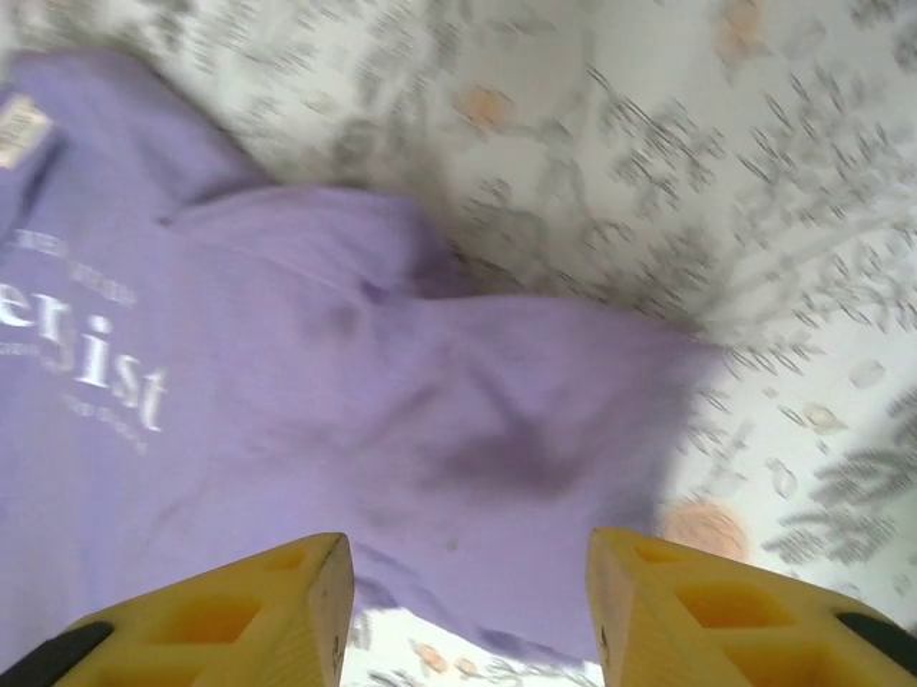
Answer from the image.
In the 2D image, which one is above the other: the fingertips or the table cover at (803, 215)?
the table cover at (803, 215)
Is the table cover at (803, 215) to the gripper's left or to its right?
right
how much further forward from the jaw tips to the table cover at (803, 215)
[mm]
80 millimetres
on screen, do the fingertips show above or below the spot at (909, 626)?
above
